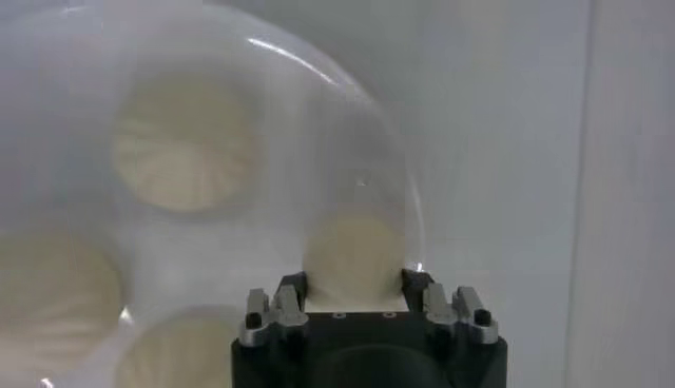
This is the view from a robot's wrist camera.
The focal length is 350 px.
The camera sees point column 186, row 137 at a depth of twenty-two centimetres.
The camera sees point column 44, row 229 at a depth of twenty centimetres.
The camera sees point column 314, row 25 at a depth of twenty-five centimetres.
